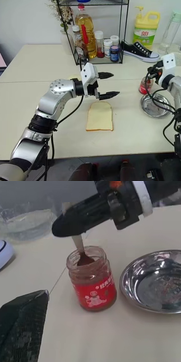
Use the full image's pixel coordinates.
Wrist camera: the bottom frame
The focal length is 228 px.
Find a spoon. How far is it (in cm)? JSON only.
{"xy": [79, 248], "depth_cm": 29.7}
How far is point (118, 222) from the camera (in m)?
0.244
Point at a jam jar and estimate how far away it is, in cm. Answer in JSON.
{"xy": [92, 282], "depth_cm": 29.0}
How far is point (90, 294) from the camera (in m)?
0.300
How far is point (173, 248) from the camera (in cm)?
41.2
